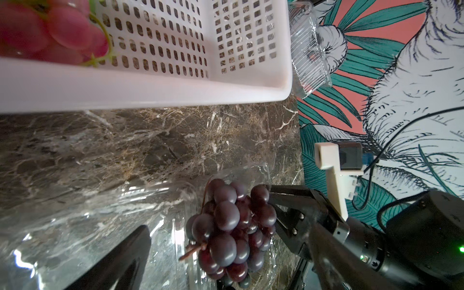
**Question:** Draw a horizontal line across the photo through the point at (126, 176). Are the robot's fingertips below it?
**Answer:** Yes

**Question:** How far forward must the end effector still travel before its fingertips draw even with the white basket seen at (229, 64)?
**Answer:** About 18.7 cm

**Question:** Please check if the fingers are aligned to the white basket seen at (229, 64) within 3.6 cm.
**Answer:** No

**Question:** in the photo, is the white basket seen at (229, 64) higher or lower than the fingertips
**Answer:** Higher

